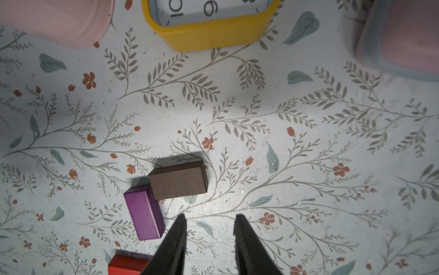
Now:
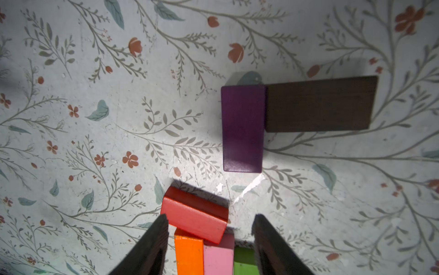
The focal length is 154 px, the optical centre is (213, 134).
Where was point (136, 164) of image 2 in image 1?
[89, 244]
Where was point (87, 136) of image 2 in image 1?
[52, 232]
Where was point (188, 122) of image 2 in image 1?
[115, 211]
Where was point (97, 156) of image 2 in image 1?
[61, 244]
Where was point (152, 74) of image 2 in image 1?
[87, 187]
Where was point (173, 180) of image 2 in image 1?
[116, 250]
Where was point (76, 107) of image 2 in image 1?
[41, 214]
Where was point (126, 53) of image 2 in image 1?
[68, 177]
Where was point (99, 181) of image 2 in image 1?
[65, 262]
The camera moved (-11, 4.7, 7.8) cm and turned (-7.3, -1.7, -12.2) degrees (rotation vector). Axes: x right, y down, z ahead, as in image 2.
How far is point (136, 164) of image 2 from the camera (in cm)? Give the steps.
Same point in image 1: (89, 244)
Lens distortion: small, but non-square pixels can throw off triangulation
Estimated depth ≈ 14.9 cm
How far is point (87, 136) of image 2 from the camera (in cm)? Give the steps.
Same point in image 1: (52, 232)
Lens distortion: small, but non-square pixels can throw off triangulation
Estimated depth ≈ 15.1 cm
